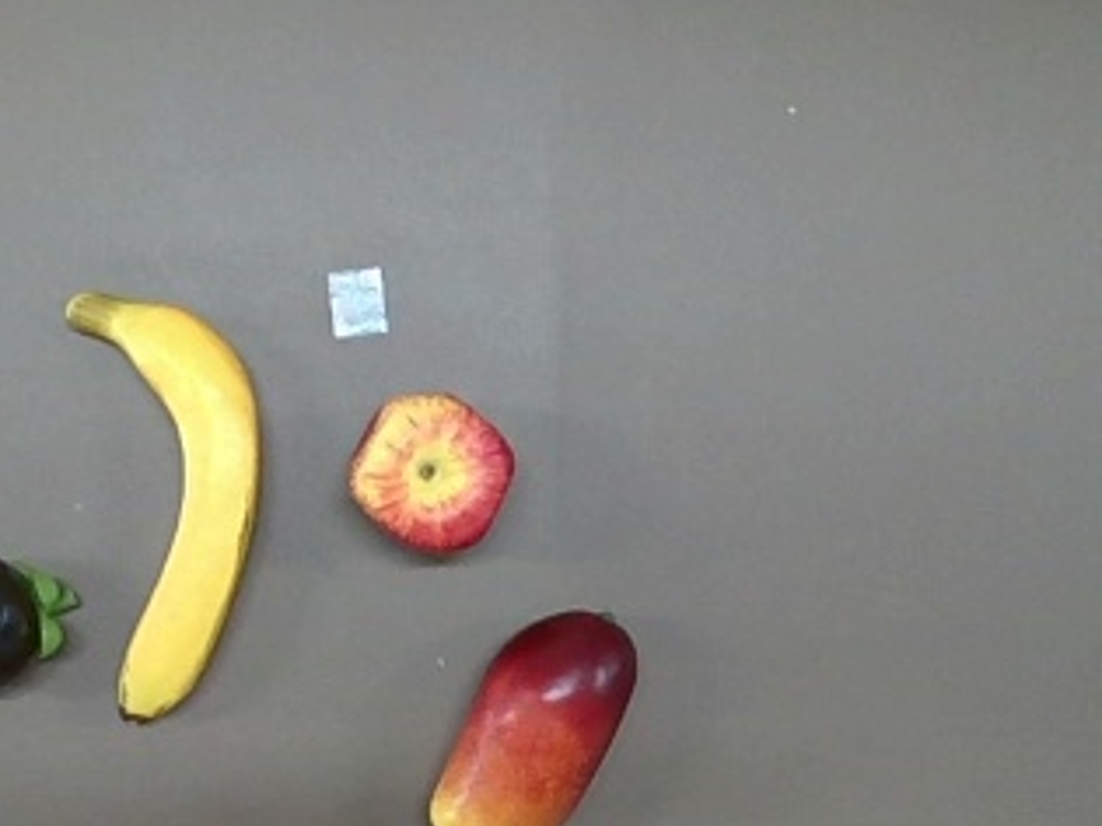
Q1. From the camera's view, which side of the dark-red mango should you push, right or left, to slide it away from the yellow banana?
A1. left

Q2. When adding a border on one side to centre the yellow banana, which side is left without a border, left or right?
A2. right

